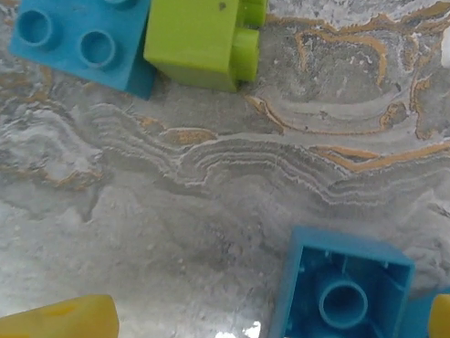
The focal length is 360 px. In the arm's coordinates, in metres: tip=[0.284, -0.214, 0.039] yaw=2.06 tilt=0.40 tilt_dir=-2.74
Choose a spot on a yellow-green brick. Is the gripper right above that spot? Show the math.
Yellow-green brick: at (204, 20)
Going straight down, the gripper lands at: (270, 297)
Gap right in the image ≈ -0.016 m
Gap up in the image ≈ 0.072 m
Image right, in the arm's axes = (cos(yaw), sin(yaw)) = (cos(2.06), sin(2.06)) = (-0.470, 0.883)
Image up, in the arm's axes = (-sin(yaw), cos(yaw)) = (-0.883, -0.470)
Move = gap right * image right + gap up * image up = -0.016 * (-0.470, 0.883) + 0.072 * (-0.883, -0.470) = (-0.056, -0.048) m
Target = tip + move = (0.284, -0.214) + (-0.056, -0.048) = (0.228, -0.262) m
Length of the move = sqrt((-0.056)^2 + (-0.048)^2) = 0.074 m
Lined up (within 0.02 m)? 0.074 >= 0.02, so no
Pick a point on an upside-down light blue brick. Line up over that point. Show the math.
Upside-down light blue brick: at (341, 322)
Going straight down, the gripper lands at: (270, 297)
Gap right in the image ≈ 0.019 m
Gap up in the image ≈ -0.003 m
Image right, in the arm's axes = (cos(yaw), sin(yaw)) = (cos(2.06), sin(2.06)) = (-0.470, 0.883)
Image up, in the arm's axes = (-sin(yaw), cos(yaw)) = (-0.883, -0.470)
Move = gap right * image right + gap up * image up = 0.019 * (-0.470, 0.883) + (-0.003) * (-0.883, -0.470) = (-0.006, 0.018) m
Target = tip + move = (0.284, -0.214) + (-0.006, 0.018) = (0.278, -0.196) m
Length of the move = sqrt((-0.006)^2 + 0.018^2) = 0.019 m
Lined up to begin with (within 0.02 m)? 0.019 < 0.02, so yes
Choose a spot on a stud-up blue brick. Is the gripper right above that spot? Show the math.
Stud-up blue brick: at (85, 20)
Going straight down, the gripper lands at: (270, 297)
Gap right in the image ≈ -0.048 m
Gap up in the image ≈ 0.076 m
Image right, in the arm's axes = (cos(yaw), sin(yaw)) = (cos(2.06), sin(2.06)) = (-0.470, 0.883)
Image up, in the arm's axes = (-sin(yaw), cos(yaw)) = (-0.883, -0.470)
Move = gap right * image right + gap up * image up = -0.048 * (-0.470, 0.883) + 0.076 * (-0.883, -0.470) = (-0.045, -0.078) m
Target = tip + move = (0.284, -0.214) + (-0.045, -0.078) = (0.239, -0.292) m
Length of the move = sqrt((-0.045)^2 + (-0.078)^2) = 0.090 m
Lined up (within 0.02 m)? 0.090 >= 0.02, so no
